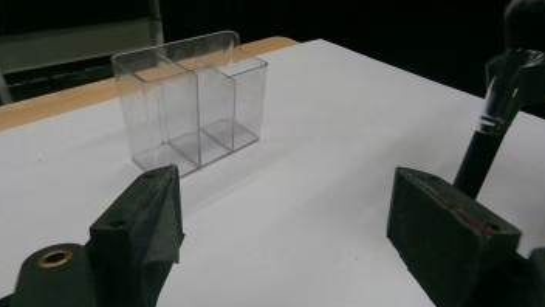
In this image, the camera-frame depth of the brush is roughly 0.206 m.
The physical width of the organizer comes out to 0.134 m.
